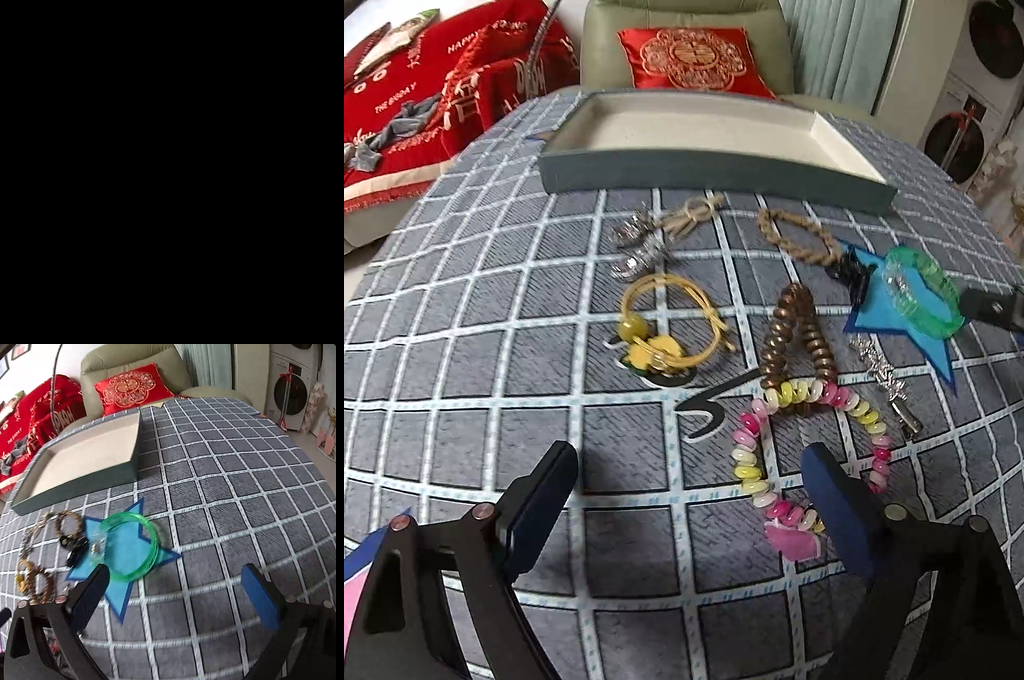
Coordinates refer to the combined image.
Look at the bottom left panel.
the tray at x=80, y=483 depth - 20 centimetres
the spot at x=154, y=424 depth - 32 centimetres
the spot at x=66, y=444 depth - 33 centimetres
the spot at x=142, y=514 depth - 18 centimetres
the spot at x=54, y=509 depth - 21 centimetres
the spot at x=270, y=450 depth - 22 centimetres
